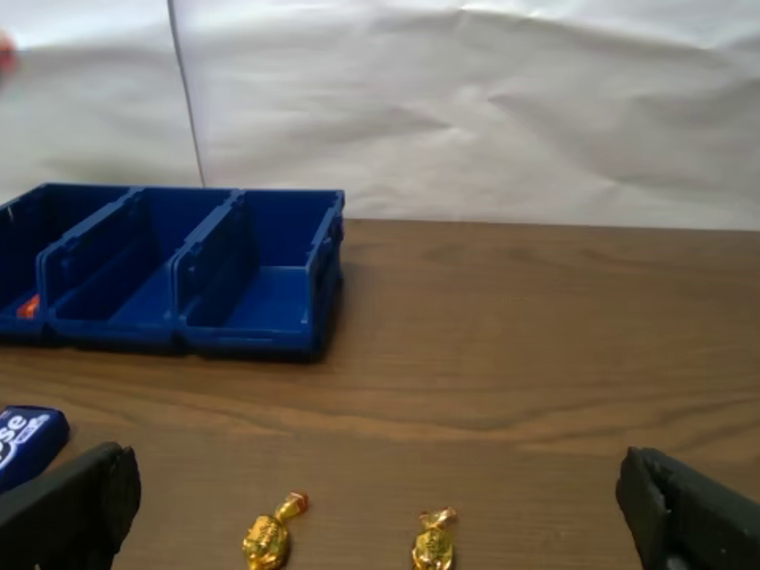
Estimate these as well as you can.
Q1. You're trying to reach the blue pack at (8, 453). Move left or right? Reply in plain English.
A1. Pretty sure it's left.

Q2. Am I to the right of the gold-wrapped candy at (268, 540), meaning I should slide left?
A2. yes

Q3. How far forward of the tool tip is the gold-wrapped candy at (268, 540), along the tool axis? Reply in plain English.
A3. Something like 0.090 m.

